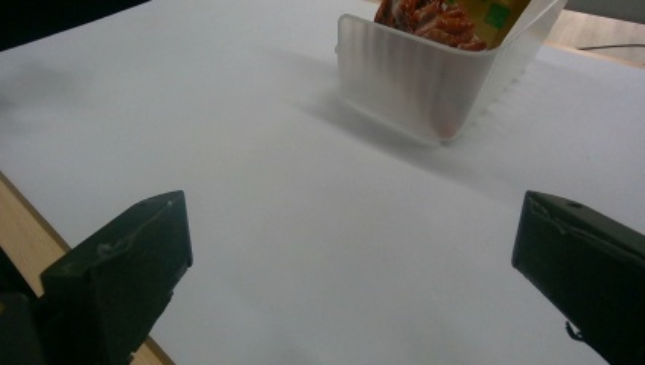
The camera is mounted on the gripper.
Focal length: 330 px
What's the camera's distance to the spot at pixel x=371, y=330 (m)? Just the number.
0.198
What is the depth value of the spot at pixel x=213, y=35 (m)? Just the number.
0.452
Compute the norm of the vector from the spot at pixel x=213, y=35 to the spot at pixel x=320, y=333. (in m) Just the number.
0.414
